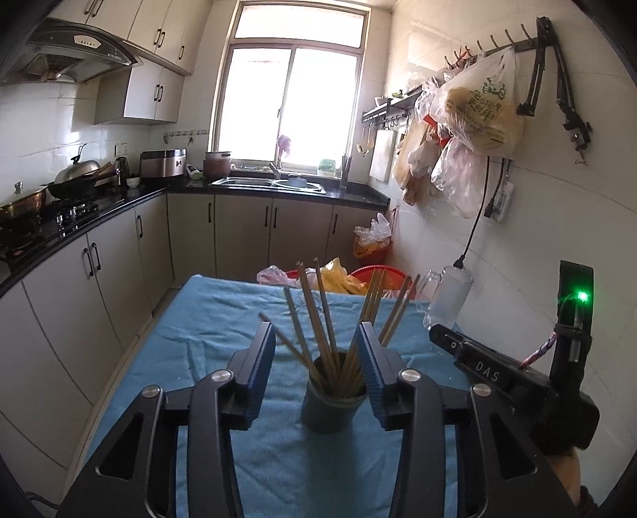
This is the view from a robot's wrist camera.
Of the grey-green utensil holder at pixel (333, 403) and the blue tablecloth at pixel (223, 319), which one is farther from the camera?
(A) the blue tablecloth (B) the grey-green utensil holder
A
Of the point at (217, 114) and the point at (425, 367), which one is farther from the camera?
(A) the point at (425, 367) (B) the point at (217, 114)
B
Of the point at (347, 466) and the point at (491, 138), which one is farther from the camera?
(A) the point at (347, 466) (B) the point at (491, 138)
B
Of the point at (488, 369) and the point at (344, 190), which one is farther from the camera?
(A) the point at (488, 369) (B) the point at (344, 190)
B
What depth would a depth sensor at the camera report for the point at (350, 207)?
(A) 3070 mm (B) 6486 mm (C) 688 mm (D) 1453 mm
D
